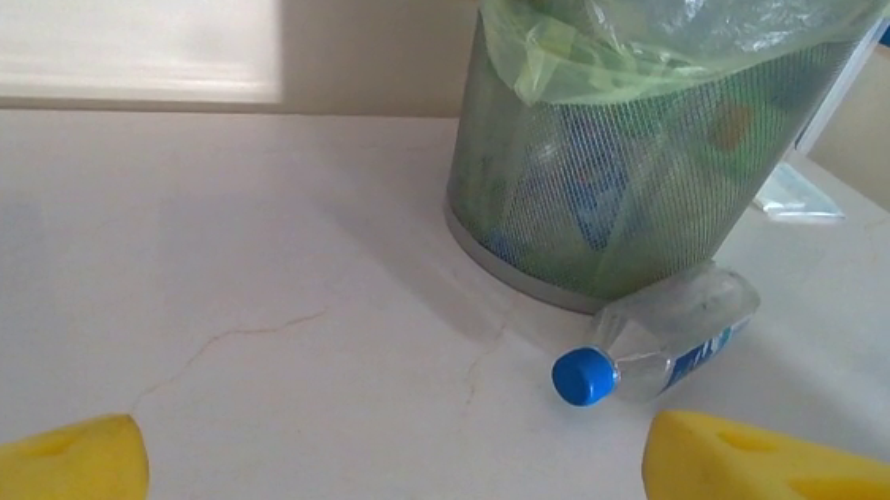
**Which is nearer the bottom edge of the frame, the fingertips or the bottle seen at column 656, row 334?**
the fingertips

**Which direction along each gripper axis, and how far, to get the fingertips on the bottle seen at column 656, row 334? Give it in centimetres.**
right: 15.7 cm, down: 15.1 cm and forward: 23.1 cm

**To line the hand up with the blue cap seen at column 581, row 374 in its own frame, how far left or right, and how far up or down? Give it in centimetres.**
right: 10.6 cm and down: 15.6 cm

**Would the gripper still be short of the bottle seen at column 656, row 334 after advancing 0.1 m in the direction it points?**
yes

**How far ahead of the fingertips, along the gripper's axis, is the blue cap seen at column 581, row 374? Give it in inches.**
7.9 in

